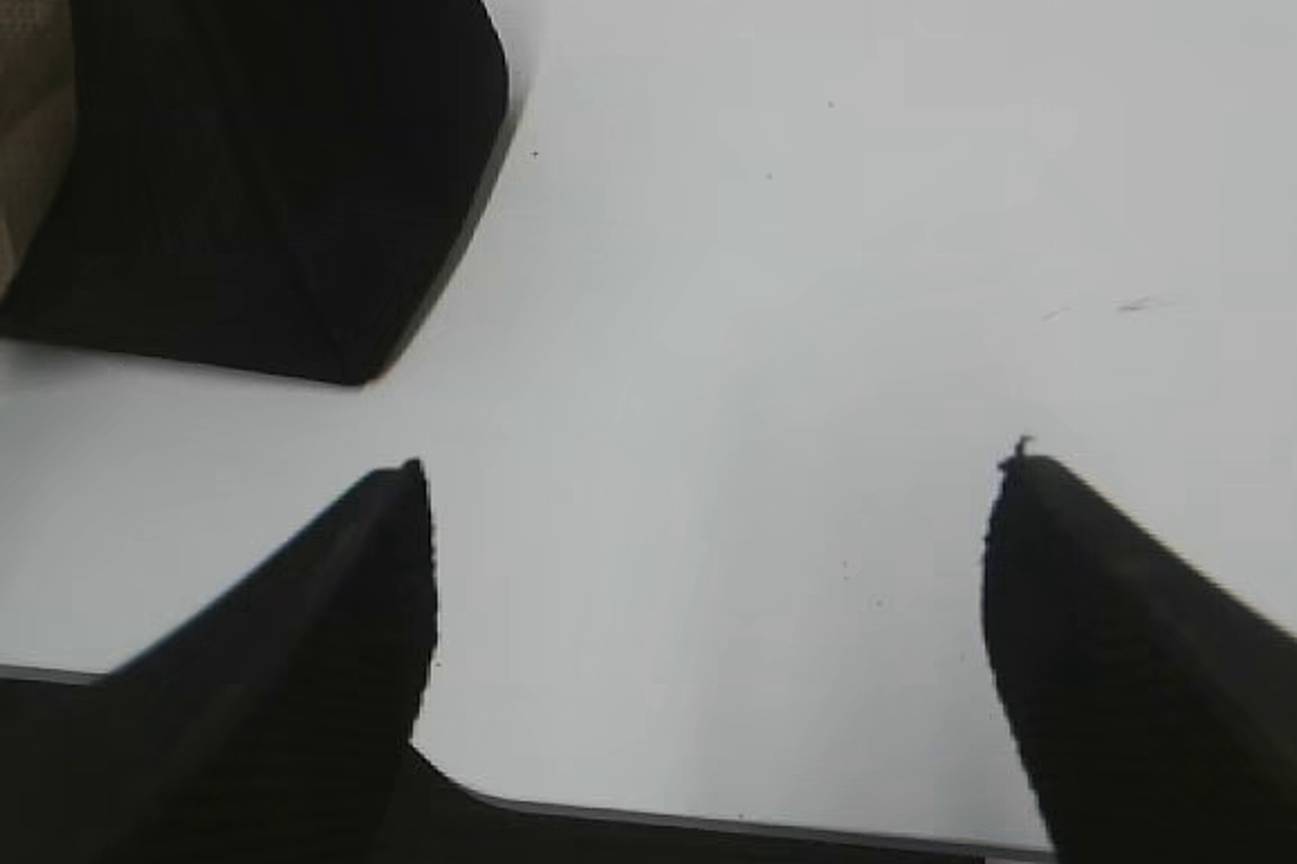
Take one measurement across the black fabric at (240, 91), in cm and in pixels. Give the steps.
Physical span ≈ 15.4 cm
Edges: (77, 77), (504, 115)
Span in pixels = √((504 − 77)² + (115 − 77)²) = 429 px
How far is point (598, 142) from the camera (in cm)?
44.9
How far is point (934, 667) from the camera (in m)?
0.319
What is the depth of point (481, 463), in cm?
36.9
